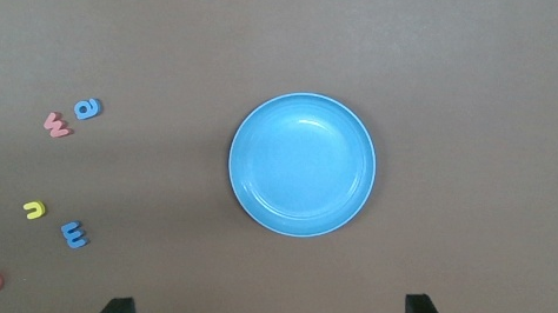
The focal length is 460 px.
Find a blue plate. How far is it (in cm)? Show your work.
Location: (301, 152)
Edges: (228, 164), (374, 164)
Size in pixels = 374 - 228 = 146 px
Real size ≈ 19.6 cm
Depth = focal length · real size / size in pixels = 460 · 19.6 / 146 = 61.8 cm
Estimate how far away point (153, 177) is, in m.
0.640
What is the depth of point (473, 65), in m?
0.611
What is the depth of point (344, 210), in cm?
62.7
